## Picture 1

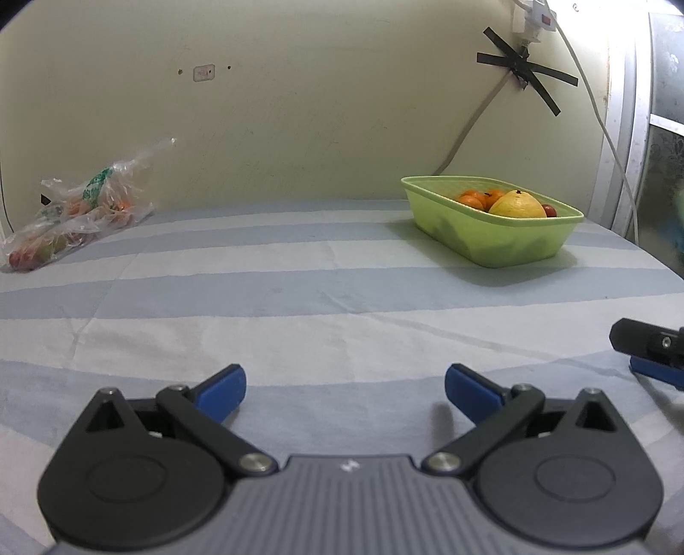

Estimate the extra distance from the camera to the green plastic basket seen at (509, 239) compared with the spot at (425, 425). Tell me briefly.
About 10.7 cm.
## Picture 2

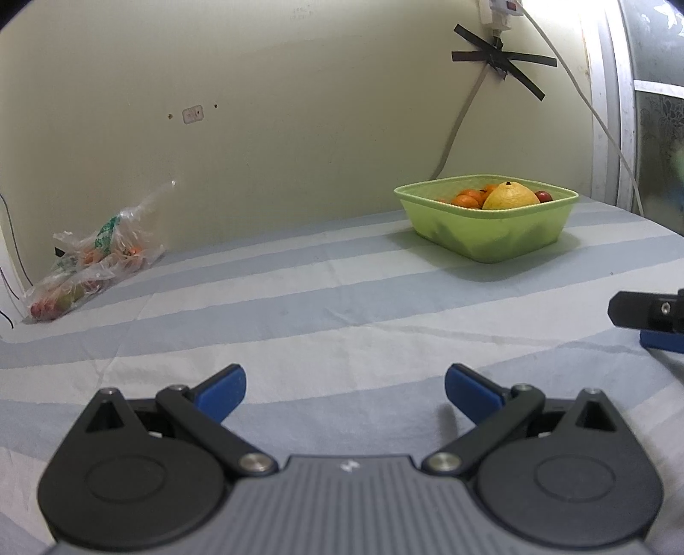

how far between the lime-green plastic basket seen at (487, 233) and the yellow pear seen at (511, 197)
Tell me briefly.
Roughly 5.5 cm.
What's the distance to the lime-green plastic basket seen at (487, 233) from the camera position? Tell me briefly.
I'd estimate 25.0 cm.
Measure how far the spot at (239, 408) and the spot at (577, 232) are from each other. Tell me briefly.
I get 39.4 cm.
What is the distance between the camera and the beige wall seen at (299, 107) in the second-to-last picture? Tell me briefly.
Maybe 39.6 cm.
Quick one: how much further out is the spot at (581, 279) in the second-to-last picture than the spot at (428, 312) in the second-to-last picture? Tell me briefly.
4.1 cm behind.
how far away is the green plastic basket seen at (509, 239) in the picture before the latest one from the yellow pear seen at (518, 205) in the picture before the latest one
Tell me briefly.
Approximately 4.7 cm.
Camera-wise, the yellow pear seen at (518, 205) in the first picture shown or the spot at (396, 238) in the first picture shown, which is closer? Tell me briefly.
That's the yellow pear seen at (518, 205) in the first picture shown.
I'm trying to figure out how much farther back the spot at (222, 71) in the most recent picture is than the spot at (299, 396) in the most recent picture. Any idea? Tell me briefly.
Just about 19.0 cm.
